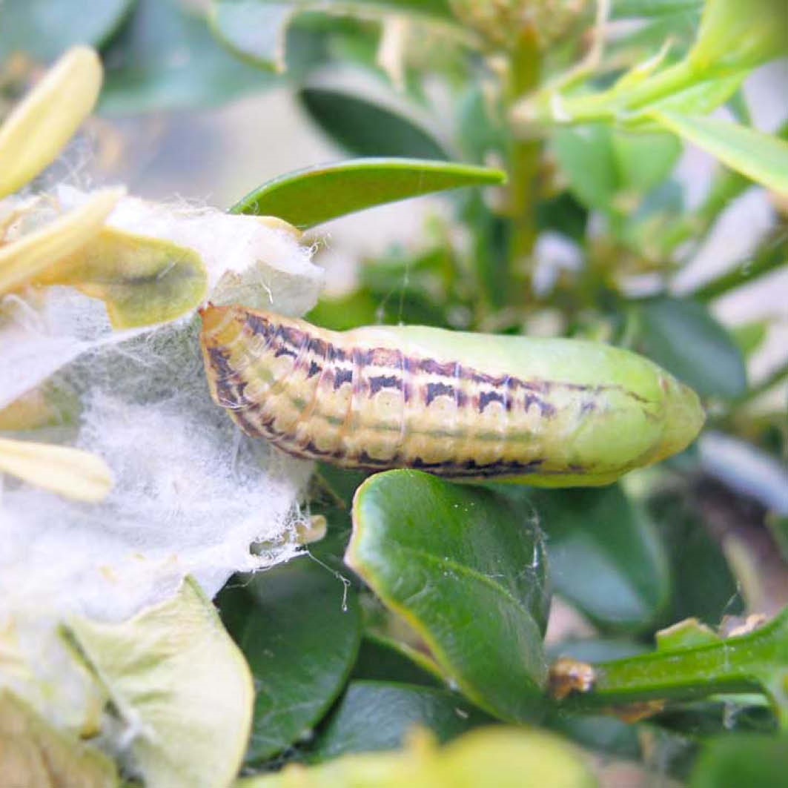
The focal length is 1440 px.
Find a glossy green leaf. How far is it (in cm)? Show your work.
Position in the image: (355, 187)
Edges: (230, 210), (502, 173)
Size in the image = √((502 − 230)² + (210 − 173)²) = 275 px
Actual size ≈ 1.2 cm
Distance = focal length × actual size ÷ size in the image = 1440 × 1.2 ÷ 275 = 6.3 cm
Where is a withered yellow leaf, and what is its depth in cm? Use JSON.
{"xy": [134, 277], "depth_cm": 5.9}
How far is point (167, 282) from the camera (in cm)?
6.0
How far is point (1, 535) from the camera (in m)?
0.058
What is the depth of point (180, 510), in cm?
6.4
